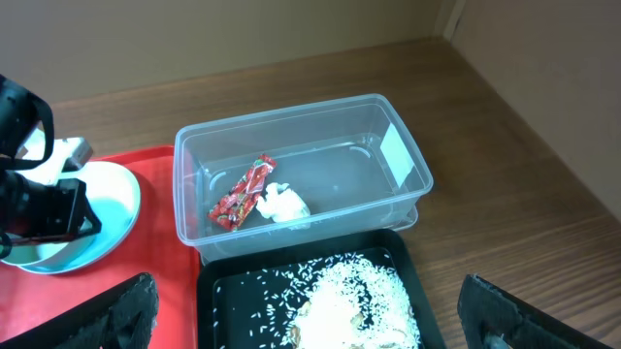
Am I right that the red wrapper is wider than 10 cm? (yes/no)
no

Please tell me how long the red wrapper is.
13.0 cm

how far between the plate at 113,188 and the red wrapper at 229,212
20.3 cm

